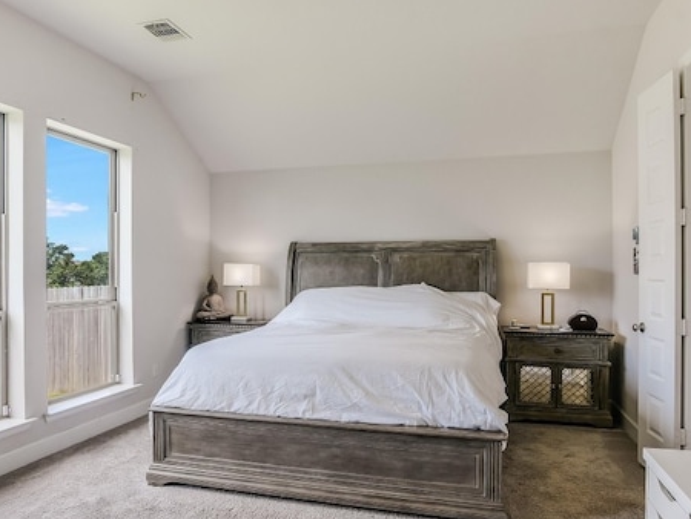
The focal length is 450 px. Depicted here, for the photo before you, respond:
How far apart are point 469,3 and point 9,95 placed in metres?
2.97

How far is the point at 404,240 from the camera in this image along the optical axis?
4.59m

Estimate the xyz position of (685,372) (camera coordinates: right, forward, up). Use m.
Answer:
(1.91, 2.48, -0.63)

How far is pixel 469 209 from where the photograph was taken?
14.5ft

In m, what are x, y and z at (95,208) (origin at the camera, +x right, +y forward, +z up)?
(-2.07, 3.87, 0.43)

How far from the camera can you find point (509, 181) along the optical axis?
14.2 feet

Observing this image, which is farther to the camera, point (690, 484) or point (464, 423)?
point (464, 423)

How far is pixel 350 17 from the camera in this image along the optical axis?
309 cm

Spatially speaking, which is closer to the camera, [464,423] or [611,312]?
[464,423]

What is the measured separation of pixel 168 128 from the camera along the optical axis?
4.46 metres

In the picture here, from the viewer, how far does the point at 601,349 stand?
3615 mm

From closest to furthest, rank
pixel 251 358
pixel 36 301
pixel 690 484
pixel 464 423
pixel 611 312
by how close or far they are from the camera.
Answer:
pixel 690 484 < pixel 464 423 < pixel 251 358 < pixel 36 301 < pixel 611 312

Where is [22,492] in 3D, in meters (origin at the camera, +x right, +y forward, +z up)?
(-1.82, 2.62, -1.31)

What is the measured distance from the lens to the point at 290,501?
2.46 meters

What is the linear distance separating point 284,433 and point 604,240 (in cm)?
333

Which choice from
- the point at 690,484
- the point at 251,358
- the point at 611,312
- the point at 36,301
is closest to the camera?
the point at 690,484

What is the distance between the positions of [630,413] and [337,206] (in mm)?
3194

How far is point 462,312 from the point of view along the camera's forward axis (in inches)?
144

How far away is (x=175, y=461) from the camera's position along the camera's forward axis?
2671 mm

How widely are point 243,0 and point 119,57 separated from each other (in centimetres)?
139

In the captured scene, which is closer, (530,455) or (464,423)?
(464,423)

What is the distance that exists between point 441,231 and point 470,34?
72.3 inches

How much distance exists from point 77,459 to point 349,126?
3.43m
